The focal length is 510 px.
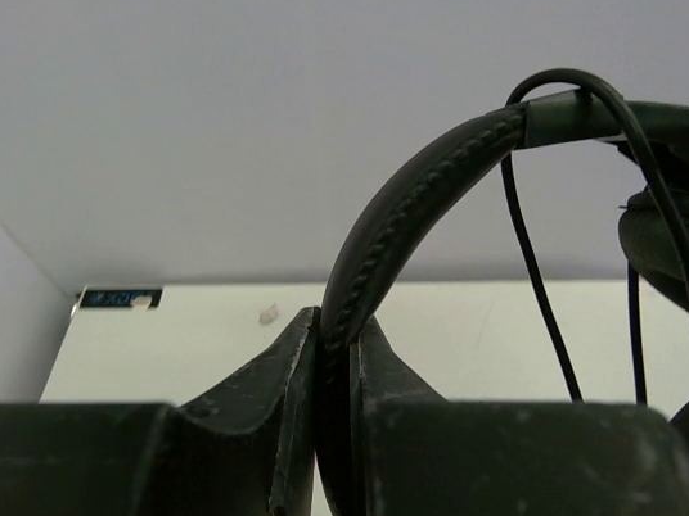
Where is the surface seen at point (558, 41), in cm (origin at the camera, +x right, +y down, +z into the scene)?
(18.4, -18.6, 42.8)

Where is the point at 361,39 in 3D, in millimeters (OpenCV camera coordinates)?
(15, -188, 434)

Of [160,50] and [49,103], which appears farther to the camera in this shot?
[49,103]

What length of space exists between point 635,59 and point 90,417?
52.1 centimetres

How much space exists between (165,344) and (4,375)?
0.601 ft

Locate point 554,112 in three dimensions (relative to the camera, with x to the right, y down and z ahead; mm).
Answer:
(46, -32, 110)

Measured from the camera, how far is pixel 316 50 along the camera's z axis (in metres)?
0.443

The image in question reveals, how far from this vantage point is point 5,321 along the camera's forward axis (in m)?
0.606

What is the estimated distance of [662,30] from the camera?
0.415 m

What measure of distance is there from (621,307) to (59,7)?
691 mm

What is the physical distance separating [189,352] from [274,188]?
9.44 inches

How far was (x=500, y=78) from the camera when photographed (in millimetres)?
458

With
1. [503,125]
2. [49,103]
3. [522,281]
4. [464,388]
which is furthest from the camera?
[522,281]

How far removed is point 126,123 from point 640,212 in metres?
0.490

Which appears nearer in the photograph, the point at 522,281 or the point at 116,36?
the point at 116,36

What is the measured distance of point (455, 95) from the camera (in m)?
0.473

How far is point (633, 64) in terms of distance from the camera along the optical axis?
0.441m

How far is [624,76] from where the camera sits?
45.1cm

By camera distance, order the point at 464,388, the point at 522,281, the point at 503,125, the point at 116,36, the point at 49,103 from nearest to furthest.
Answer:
the point at 503,125, the point at 116,36, the point at 49,103, the point at 464,388, the point at 522,281

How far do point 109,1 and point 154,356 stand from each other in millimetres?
405

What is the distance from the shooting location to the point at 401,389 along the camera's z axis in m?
0.086

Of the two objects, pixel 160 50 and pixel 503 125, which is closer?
pixel 503 125

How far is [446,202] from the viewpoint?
113mm
